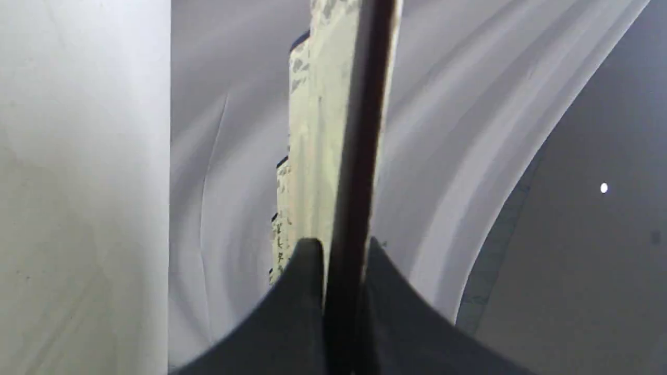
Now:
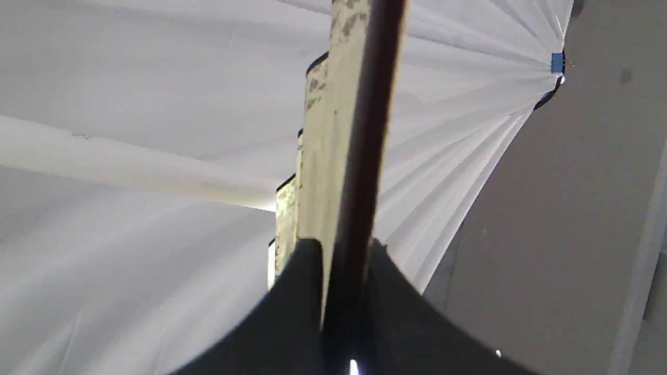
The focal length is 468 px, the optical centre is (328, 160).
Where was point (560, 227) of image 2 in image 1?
out of view
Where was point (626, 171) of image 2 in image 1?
out of view
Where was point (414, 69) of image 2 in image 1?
out of view
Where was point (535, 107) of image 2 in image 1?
out of view
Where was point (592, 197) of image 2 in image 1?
out of view
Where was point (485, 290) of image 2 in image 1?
[609, 120]
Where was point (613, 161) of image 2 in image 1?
out of view
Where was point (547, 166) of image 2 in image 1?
out of view
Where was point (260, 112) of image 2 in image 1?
out of view
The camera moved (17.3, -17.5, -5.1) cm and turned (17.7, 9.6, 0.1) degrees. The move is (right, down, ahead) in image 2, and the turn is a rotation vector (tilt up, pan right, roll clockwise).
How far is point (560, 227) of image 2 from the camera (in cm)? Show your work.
Match in image 1: out of view, so can't triangulate
Depth by eye ≈ 245.7 cm
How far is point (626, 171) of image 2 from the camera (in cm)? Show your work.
Match in image 1: out of view, so can't triangulate
Depth by eye ≈ 213.2 cm
